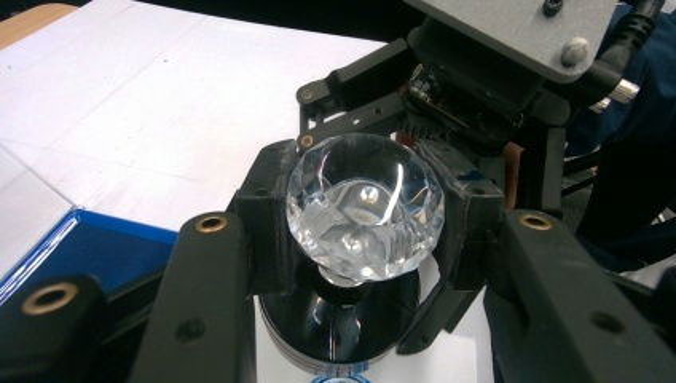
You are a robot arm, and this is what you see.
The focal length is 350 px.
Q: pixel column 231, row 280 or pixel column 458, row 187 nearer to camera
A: Pixel column 231, row 280.
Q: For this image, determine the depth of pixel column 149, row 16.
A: 43.8 cm.
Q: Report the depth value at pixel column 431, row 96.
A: 14.4 cm.
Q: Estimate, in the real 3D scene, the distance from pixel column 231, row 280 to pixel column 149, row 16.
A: 49.9 cm.
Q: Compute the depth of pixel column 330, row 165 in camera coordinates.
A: 9.5 cm.
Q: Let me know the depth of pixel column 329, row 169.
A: 9.4 cm.
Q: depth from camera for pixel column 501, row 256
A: 7.6 cm.
